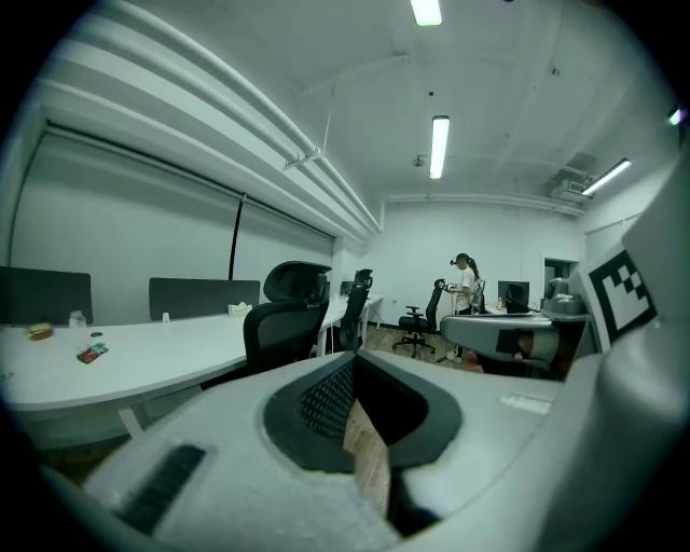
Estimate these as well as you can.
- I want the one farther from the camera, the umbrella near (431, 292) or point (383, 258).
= Not in view.
